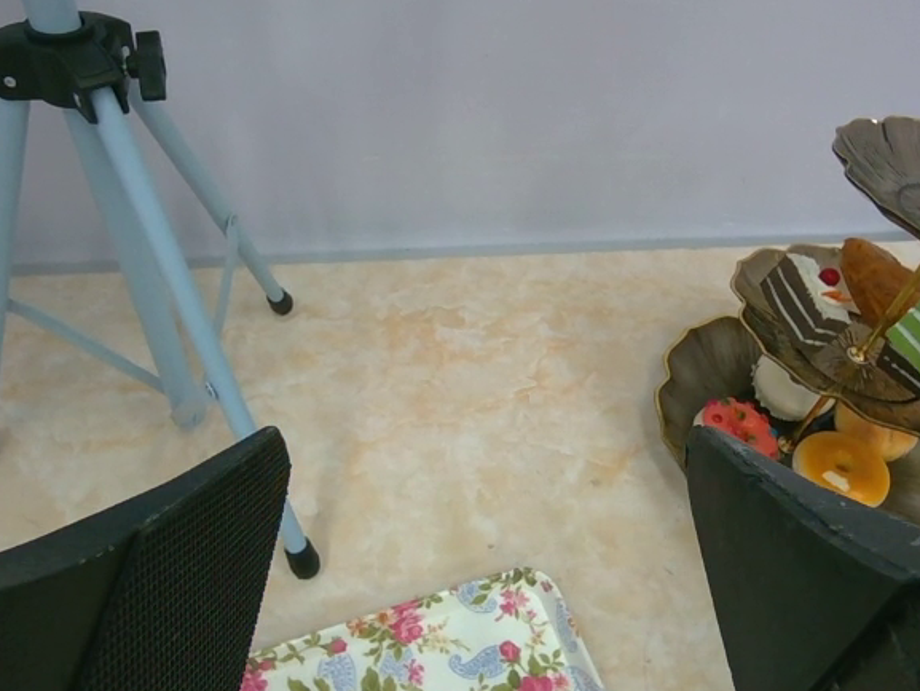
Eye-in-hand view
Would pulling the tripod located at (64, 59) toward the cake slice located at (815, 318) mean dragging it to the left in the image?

No.

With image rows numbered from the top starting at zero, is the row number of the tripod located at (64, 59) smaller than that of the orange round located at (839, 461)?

Yes.

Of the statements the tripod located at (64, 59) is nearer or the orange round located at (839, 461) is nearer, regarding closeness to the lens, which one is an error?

The orange round is nearer.

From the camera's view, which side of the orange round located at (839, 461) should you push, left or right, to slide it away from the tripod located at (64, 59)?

Left.

